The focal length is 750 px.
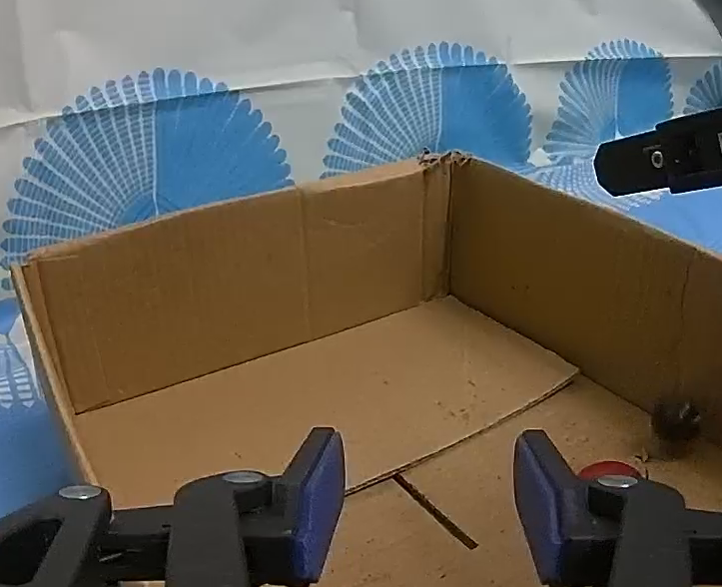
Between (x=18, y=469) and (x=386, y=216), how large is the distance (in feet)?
0.901

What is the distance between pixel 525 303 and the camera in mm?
450

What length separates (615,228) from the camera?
1.224 feet

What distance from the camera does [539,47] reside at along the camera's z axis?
803 mm

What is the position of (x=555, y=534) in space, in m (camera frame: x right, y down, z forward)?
(0.027, 0.034, 0.099)

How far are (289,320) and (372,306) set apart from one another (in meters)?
0.060

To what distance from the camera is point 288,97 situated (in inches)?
26.10

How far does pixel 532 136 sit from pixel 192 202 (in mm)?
402

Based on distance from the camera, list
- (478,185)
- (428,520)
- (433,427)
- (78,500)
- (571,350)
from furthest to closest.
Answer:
(478,185) → (571,350) → (433,427) → (428,520) → (78,500)

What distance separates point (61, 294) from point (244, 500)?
0.306 metres

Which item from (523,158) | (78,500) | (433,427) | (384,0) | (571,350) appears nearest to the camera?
(78,500)

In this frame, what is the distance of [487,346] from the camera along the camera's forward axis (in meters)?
0.452

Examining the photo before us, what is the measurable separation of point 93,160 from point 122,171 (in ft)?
0.091

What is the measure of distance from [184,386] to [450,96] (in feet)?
1.495

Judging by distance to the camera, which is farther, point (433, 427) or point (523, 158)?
point (523, 158)

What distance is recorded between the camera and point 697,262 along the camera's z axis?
33.0 cm

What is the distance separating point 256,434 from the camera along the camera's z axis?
15.38 inches

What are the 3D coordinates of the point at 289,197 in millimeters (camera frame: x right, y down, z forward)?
(-42, -55, 424)

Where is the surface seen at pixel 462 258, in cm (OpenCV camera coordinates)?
(6.7, -2.3, 49.1)

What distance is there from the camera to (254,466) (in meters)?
0.367

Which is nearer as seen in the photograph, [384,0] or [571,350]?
[571,350]

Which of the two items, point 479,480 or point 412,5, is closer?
point 479,480

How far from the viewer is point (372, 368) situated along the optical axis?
0.442m
